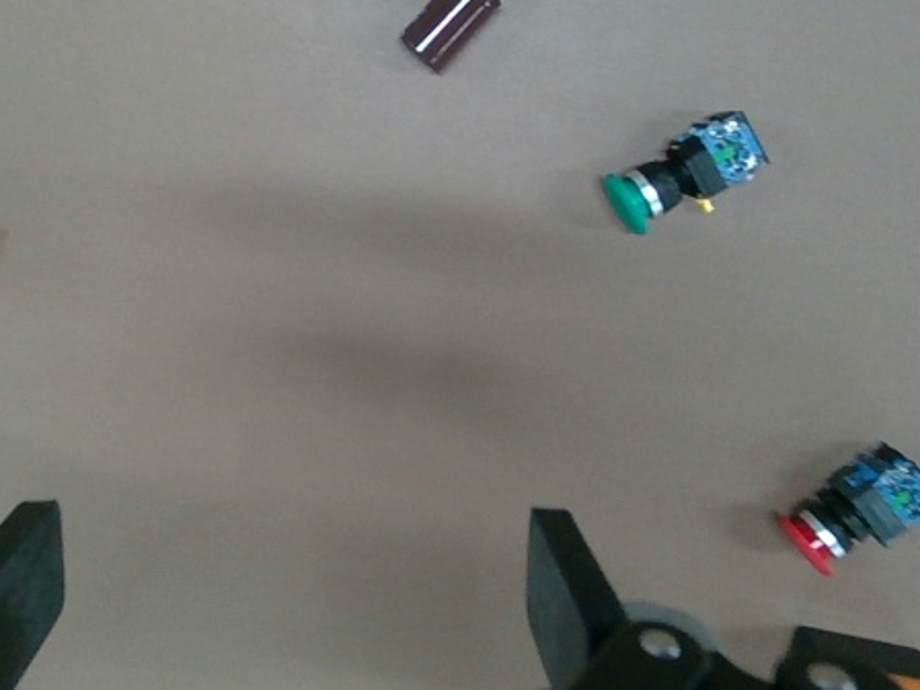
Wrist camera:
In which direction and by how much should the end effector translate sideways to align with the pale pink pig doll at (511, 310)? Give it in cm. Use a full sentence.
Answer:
I can't tell, because I don't see any pale pink pig doll.
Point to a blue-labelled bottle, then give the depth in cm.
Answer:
I can't see the blue-labelled bottle here.
